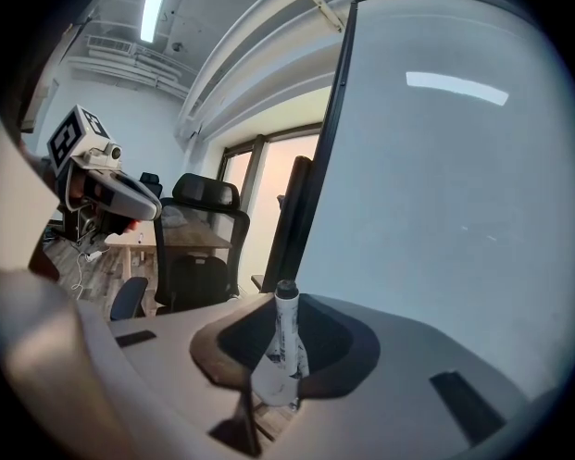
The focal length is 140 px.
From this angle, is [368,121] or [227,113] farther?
[227,113]

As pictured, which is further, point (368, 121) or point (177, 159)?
point (177, 159)

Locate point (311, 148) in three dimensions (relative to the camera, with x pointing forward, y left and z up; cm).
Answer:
(100.1, -19.1, 64.7)

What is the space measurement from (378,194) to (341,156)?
5.6 centimetres

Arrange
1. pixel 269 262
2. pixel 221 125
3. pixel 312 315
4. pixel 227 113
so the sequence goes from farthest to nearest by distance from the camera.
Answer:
pixel 221 125 > pixel 227 113 > pixel 269 262 > pixel 312 315

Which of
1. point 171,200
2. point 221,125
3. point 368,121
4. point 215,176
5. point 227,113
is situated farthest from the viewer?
point 215,176

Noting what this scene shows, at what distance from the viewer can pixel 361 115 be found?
11.3 centimetres

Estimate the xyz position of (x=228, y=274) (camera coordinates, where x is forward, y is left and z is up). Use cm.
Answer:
(77.1, 34.9, -26.4)

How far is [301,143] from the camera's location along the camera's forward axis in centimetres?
106.8

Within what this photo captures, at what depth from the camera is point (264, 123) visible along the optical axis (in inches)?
42.14

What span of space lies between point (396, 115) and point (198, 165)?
100.77 inches

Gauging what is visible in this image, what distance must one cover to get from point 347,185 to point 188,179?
0.783m

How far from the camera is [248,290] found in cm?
140.3

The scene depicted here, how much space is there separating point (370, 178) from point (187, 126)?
2707 mm

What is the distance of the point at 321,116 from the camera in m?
0.805

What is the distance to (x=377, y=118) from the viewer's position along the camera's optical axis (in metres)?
0.103

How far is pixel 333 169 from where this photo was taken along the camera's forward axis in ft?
0.445

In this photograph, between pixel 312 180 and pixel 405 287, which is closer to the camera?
pixel 405 287

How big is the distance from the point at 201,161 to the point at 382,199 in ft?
8.084

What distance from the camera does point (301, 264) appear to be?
0.157m

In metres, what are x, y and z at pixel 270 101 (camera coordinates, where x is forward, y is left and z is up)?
(0.851, 0.134, 1.009)

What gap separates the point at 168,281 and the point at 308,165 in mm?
844

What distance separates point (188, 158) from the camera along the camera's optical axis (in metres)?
2.000
